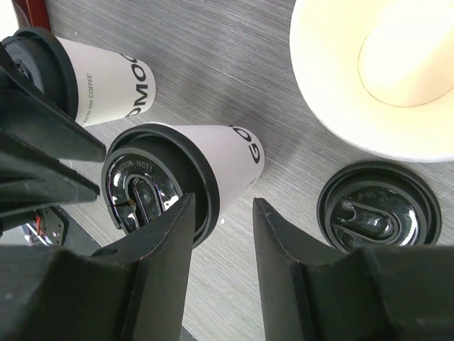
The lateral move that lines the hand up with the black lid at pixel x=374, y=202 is 0.113 meters right.
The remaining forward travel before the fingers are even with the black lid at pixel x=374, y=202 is 0.033 meters.
